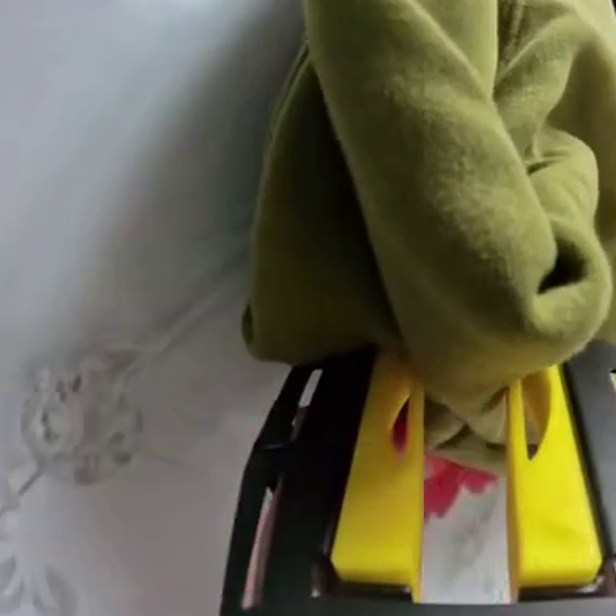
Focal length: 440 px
> Taking depth into account, what's the distance between the spot at 196,59 and the spot at 218,306? Roughly is fine.
Approximately 0.09 m
> I want to know how far the spot at 196,59 is from the camera. Roughly is fine.
Approximately 0.15 m
> Please tell me the depth of the spot at 112,478 as seen from the camera. Roughly is fine.
Approximately 0.14 m
